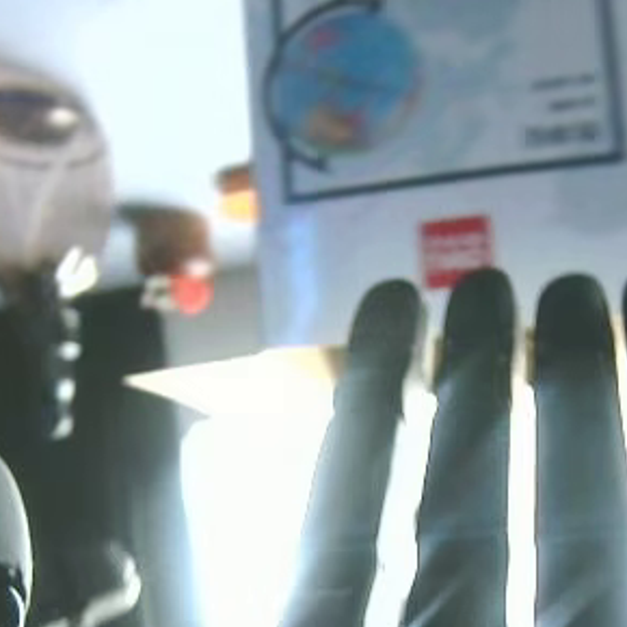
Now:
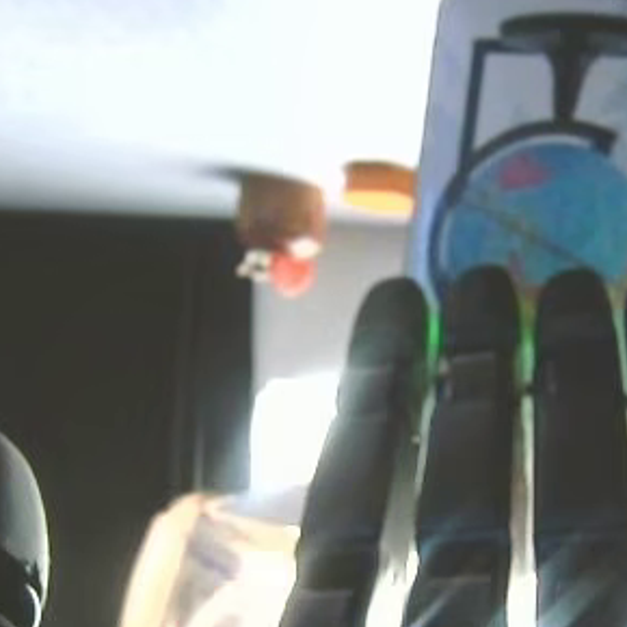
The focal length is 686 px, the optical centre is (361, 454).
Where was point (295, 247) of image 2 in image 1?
[190, 266]
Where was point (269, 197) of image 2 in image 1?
[159, 226]
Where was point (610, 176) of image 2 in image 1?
[385, 26]
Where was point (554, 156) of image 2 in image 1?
[342, 23]
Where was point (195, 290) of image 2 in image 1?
[111, 363]
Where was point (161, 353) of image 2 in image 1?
[86, 428]
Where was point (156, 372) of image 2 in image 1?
[84, 447]
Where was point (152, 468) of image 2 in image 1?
[92, 541]
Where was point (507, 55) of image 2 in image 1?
out of view
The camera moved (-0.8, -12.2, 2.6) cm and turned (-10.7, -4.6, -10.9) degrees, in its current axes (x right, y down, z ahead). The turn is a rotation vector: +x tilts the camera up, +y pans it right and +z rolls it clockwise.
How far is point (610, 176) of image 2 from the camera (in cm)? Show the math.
Match in image 1: (385, 26)
Lens distortion: too large to triangulate
Depth ≈ 19.3 cm
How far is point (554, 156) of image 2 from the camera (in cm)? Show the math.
Match in image 1: (342, 23)
Lens distortion: too large to triangulate
Depth ≈ 19.6 cm
